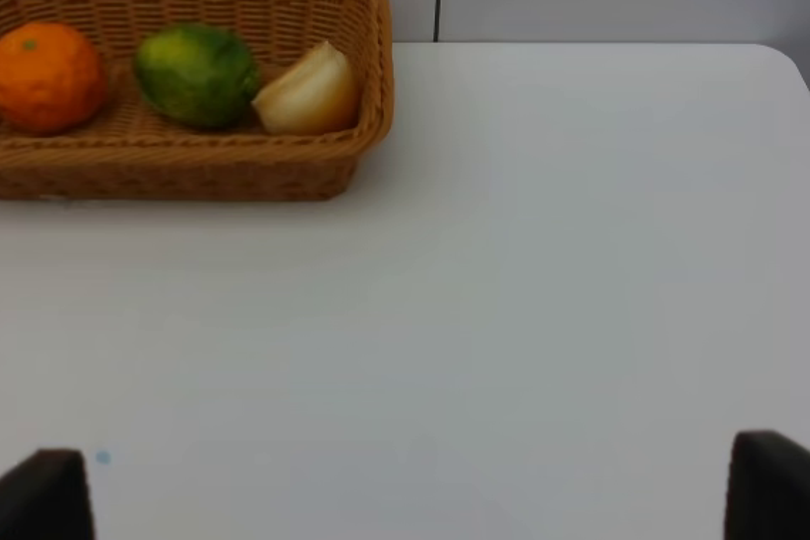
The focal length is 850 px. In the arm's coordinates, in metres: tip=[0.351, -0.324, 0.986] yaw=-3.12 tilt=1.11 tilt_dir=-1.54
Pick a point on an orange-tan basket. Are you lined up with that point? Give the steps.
Orange-tan basket: pixel (130, 154)
Going straight down, the gripper lands: below the picture
Gap right in the picture ≈ -0.147 m
Gap up in the picture ≈ 0.310 m
Picture right, in the arm's axes = (cos(yaw), sin(yaw)) = (cos(-3.12), sin(-3.12)) = (-1.000, -0.022)
Picture up, in the arm's axes = (-sin(yaw), cos(yaw)) = (0.022, -1.000)
Move = gap right × picture right + gap up × picture up = -0.147 × (-1.000, -0.022) + 0.310 × (0.022, -1.000) = (0.154, -0.307) m
Target = tip + move = (0.351, -0.324) + (0.154, -0.307) = (0.505, -0.631) m
Distance to move = √(0.154² + (-0.307)²) = 0.343 m
Lined up (within 0.02 m)? 0.343 ≥ 0.02, so no
